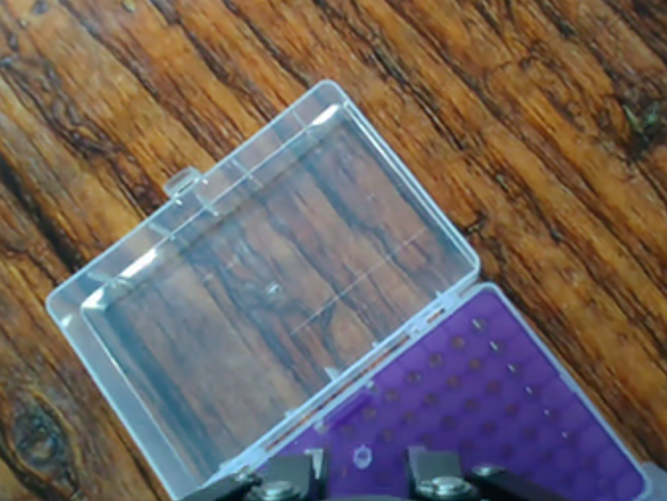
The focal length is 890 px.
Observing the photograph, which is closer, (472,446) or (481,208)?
(472,446)

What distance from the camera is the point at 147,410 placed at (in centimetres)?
33.1

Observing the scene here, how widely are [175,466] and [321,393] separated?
59mm

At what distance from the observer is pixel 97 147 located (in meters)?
0.335

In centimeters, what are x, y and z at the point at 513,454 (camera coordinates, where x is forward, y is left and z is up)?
(27.9, -5.6, -6.3)

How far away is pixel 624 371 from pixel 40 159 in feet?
0.746

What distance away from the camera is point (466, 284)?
321 mm

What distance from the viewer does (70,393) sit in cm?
33.6

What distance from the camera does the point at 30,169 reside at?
33.7 cm

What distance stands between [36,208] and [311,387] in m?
0.121

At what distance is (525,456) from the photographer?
0.278 m

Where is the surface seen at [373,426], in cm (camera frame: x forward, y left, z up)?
(28.2, -1.3, -5.5)

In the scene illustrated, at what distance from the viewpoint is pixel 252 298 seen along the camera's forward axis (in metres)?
0.330

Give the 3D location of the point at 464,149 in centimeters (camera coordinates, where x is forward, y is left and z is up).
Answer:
(32.5, -4.8, 3.7)

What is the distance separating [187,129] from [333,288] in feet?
0.262

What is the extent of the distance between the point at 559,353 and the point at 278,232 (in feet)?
0.366

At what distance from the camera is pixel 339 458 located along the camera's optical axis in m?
0.283

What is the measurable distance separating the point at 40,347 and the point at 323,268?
0.108 metres

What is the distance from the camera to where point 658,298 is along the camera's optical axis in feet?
1.047

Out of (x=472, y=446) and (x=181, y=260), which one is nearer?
(x=472, y=446)
